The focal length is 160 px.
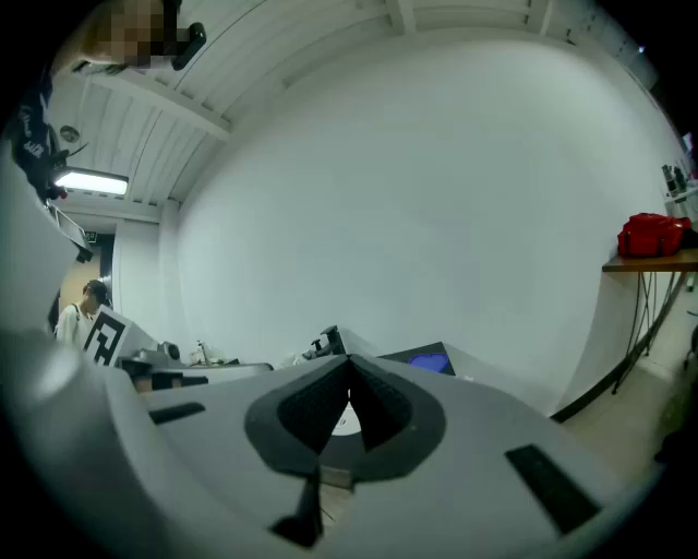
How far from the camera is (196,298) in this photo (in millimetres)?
1181

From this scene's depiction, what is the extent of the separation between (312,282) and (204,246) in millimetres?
1223

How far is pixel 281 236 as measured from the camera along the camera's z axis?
83.0 cm

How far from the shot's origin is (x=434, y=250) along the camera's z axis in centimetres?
57.0

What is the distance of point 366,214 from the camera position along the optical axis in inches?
26.31

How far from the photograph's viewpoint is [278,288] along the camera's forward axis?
2.695 feet

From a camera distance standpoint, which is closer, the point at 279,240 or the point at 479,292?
the point at 479,292

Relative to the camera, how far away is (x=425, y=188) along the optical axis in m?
0.580

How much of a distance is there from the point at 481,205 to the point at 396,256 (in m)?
0.393

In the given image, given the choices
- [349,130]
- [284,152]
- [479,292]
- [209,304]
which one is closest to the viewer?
[479,292]

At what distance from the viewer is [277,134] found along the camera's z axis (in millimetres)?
912

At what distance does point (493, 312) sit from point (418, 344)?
30.8 cm

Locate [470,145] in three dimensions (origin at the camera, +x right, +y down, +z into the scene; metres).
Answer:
(0.522, -0.565, 0.500)

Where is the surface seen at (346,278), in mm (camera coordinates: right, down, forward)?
(-14, 9, 691)

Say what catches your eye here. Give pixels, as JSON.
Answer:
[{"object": "lid", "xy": [429, 361]}]

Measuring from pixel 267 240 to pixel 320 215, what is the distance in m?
0.355

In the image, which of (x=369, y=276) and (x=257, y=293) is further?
(x=257, y=293)

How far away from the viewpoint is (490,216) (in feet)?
1.602
